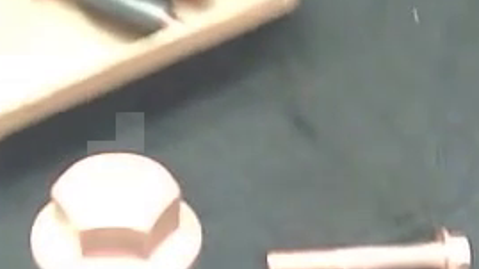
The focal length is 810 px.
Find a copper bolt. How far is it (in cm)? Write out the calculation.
Location: (444, 255)
Opposite edges: (267, 254), (470, 254)
Size in pixels = 470 - 267 = 203 px
True size ~ 7.6 cm
Depth = focal length * true size / size in pixels = 810 * 7.6 / 203 = 30.3 cm
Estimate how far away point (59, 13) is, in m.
0.320
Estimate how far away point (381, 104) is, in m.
0.315
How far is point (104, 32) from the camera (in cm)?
31.8
